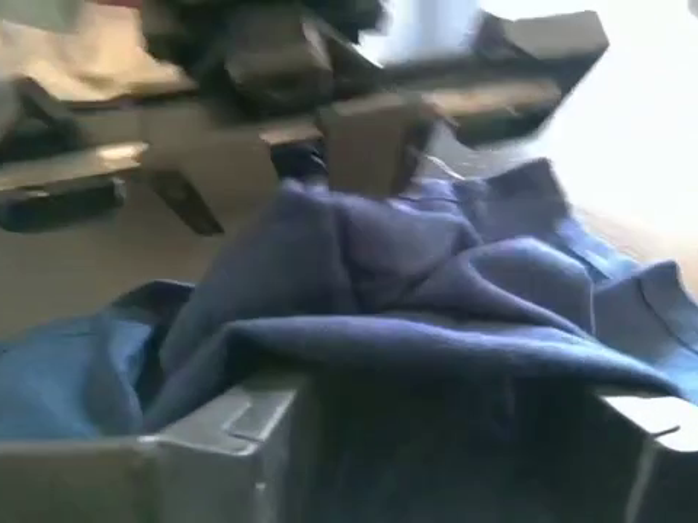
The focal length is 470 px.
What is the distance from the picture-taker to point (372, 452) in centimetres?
10.1

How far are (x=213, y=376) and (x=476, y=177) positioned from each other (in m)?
0.178

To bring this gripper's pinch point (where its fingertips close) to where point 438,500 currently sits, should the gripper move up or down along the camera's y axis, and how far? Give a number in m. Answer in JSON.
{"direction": "down", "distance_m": 0.034}

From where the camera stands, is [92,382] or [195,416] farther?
[92,382]

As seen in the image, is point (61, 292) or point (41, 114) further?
point (61, 292)

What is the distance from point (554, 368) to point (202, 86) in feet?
0.343

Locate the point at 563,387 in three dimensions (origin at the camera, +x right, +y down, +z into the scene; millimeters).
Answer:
(36, 21, 77)

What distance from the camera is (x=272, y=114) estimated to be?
12.5 cm

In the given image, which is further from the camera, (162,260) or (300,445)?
(162,260)

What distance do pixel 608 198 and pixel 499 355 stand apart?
0.205 meters

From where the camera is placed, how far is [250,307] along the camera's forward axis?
112 mm

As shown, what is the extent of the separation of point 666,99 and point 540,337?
297mm

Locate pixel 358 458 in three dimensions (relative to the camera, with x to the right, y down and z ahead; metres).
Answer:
(0.002, 0.042, 0.102)

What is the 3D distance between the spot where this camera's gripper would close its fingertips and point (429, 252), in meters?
0.025

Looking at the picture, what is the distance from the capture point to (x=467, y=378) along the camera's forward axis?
0.299ft

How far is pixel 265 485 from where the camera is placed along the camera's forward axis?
0.060 meters

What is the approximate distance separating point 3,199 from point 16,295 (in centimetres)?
9.7

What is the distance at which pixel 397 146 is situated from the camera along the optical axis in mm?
129

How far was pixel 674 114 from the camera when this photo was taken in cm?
29.0

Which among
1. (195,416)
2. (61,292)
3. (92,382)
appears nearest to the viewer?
(195,416)

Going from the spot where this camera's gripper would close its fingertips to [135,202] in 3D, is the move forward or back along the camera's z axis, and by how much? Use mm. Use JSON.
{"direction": "forward", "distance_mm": 134}

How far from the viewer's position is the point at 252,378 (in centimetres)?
7.8

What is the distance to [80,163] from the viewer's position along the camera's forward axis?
0.127 meters

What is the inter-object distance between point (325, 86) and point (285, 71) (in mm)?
11

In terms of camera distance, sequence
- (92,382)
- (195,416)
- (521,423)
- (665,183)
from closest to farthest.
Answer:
(195,416) → (521,423) → (92,382) → (665,183)

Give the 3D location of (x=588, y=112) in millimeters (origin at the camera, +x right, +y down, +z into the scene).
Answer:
(152, -95, 289)

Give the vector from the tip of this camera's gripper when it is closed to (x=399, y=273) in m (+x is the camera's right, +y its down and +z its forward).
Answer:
(-0.006, -0.016, 0.008)
